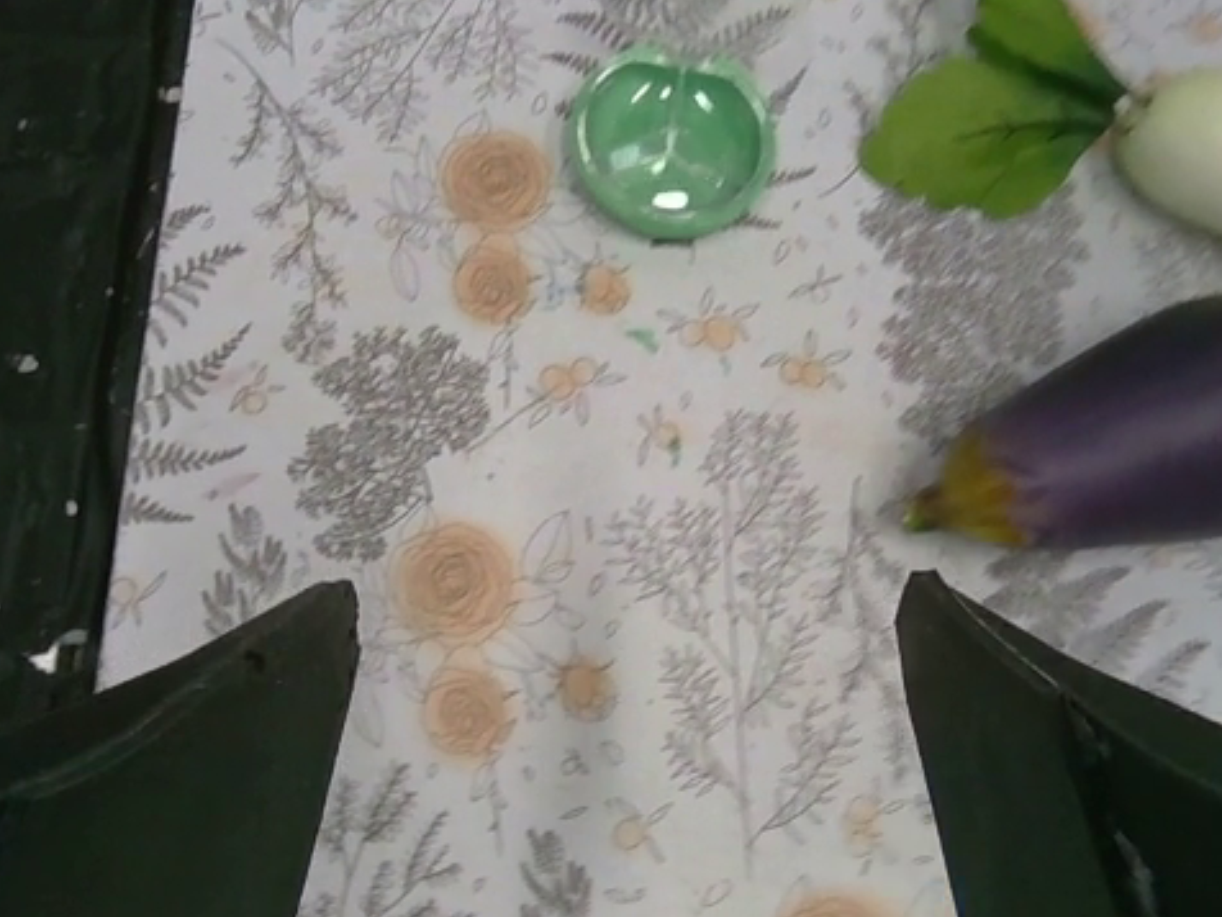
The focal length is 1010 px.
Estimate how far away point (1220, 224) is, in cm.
37.1
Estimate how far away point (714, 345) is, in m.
0.36
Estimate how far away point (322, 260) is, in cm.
35.0
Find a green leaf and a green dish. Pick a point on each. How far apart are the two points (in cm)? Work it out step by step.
Green leaf: pixel (981, 137), depth ≈ 38.0 cm
Green dish: pixel (668, 137), depth ≈ 37.0 cm
Gap in the image plane ≈ 11.9 cm
Depth gap = 38.0 - 37.0 = 1.0 cm
Distance = √(gap in the image plane² + depth gap²) = √(11.9² + 1.0²) = 11.9 cm
